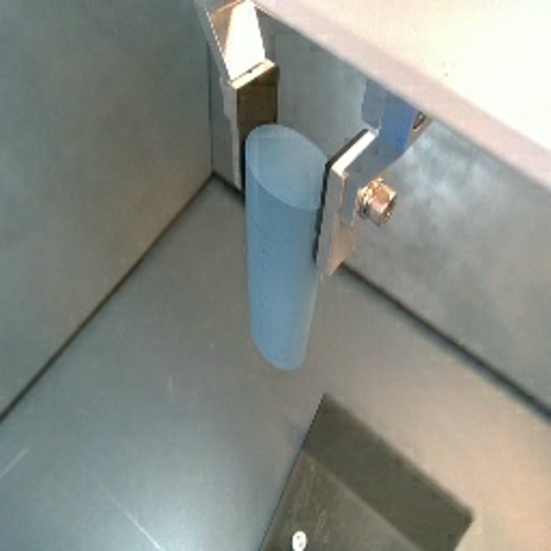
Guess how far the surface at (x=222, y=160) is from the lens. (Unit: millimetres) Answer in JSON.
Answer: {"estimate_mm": 398}
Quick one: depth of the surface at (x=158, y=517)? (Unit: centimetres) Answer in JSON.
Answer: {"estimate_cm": 25.0}
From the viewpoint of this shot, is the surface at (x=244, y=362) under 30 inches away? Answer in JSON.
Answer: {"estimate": true}
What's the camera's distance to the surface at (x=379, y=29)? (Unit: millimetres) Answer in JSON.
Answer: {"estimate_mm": 72}
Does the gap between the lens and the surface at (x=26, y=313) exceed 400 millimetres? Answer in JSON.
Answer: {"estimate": false}
